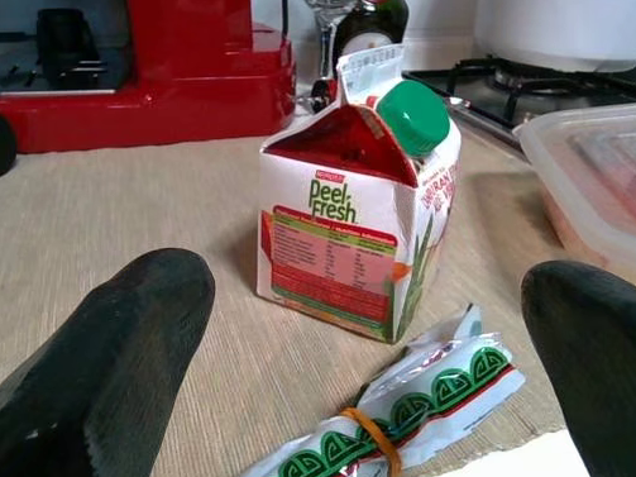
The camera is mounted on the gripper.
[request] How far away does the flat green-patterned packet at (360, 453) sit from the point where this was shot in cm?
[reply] around 14.4 centimetres
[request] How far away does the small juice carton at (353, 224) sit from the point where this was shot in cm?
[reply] around 19.8 centimetres
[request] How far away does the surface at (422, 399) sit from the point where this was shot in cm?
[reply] around 15.5 centimetres
